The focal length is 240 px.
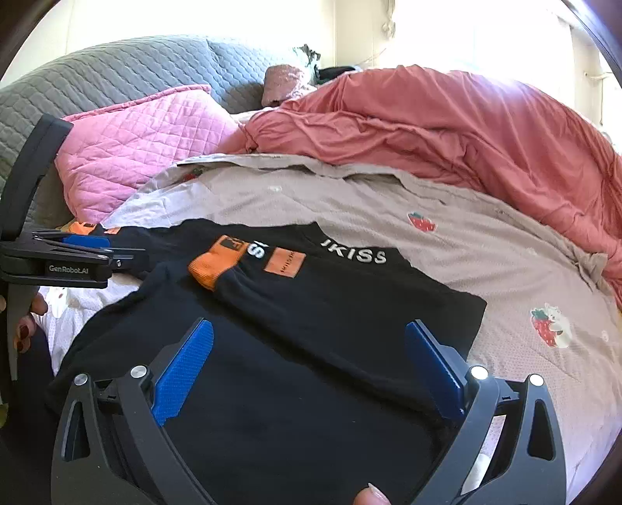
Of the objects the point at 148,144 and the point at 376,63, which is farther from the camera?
the point at 376,63

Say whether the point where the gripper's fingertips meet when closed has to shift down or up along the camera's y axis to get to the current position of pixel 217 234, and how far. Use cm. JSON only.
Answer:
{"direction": "up", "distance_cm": 7.0}

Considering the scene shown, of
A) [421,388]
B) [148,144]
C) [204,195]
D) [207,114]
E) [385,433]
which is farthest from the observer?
[207,114]

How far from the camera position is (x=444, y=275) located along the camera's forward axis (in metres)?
0.298

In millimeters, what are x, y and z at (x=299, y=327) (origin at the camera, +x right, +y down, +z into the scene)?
(-9, 68, 219)

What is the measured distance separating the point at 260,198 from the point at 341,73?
1.625 metres

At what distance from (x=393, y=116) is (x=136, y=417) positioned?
2.208 feet

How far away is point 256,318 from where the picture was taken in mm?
229

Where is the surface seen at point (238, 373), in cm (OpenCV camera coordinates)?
(-6.2, 10.4, 18.6)

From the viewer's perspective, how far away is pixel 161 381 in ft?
0.205

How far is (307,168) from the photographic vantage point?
22.05 inches

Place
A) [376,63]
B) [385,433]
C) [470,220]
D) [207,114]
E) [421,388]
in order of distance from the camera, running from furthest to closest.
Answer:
[376,63] > [207,114] > [470,220] > [421,388] > [385,433]

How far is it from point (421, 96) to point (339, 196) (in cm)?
36.2

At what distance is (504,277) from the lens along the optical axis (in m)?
0.283

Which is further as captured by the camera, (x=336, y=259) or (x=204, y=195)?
(x=204, y=195)

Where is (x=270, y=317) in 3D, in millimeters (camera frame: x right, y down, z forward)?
(-37, 61, 226)

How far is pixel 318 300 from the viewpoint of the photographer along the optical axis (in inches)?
10.04

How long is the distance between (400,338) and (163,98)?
3.141ft

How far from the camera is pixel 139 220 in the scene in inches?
16.14

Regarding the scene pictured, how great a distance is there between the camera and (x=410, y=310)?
24.4 centimetres

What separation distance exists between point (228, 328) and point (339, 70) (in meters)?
1.924

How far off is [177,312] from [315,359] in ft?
0.524

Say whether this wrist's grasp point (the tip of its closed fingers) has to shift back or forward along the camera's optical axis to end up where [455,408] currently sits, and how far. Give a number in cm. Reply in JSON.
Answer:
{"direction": "back", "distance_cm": 7.2}

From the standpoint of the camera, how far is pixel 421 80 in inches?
17.15

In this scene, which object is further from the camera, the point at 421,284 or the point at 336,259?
the point at 336,259

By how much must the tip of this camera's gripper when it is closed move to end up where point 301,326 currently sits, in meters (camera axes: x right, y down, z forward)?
(-0.009, 0.031, 0.091)

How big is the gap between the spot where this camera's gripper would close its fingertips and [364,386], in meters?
0.102
